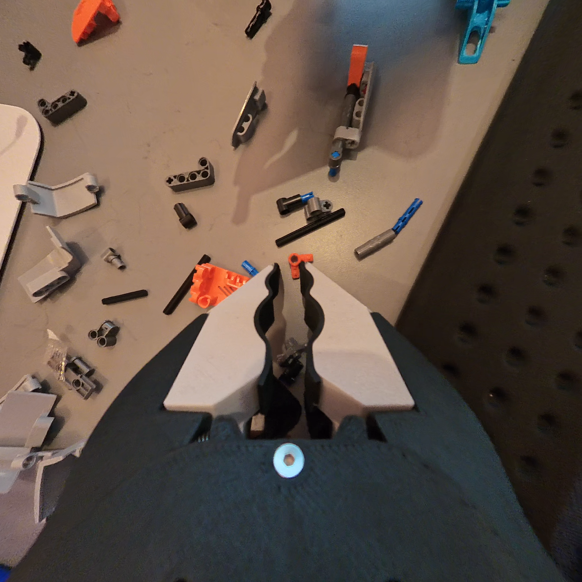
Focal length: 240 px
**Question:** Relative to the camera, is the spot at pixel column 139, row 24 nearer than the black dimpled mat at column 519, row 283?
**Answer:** No.

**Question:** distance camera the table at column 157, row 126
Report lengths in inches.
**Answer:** The camera is 6.9 in from the table at column 157, row 126.

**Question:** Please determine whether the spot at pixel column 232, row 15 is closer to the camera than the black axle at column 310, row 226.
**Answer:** No.

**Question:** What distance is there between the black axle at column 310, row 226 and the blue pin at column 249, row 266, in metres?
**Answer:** Around 0.045 m, point to point.

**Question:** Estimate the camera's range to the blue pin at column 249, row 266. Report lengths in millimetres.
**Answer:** The depth is 152 mm.

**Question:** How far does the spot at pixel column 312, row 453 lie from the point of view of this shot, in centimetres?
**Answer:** 5.0 cm from the camera.

